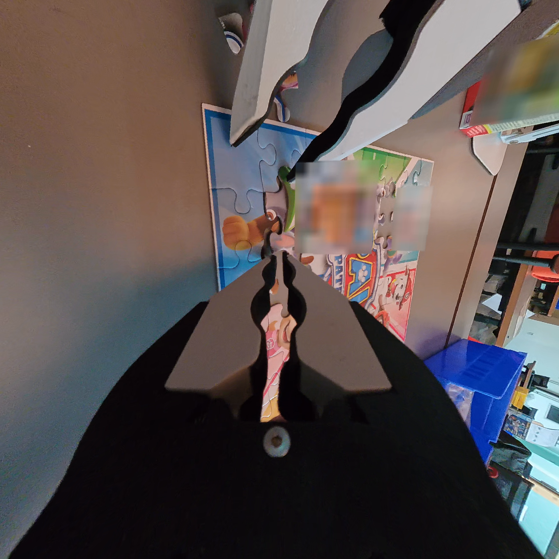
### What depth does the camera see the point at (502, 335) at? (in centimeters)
133.0

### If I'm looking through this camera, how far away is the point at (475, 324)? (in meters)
3.948

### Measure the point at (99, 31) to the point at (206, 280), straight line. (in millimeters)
105

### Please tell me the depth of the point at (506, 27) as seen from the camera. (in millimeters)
82

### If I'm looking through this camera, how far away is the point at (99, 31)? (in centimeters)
8.5

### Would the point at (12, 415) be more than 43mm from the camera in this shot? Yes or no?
yes

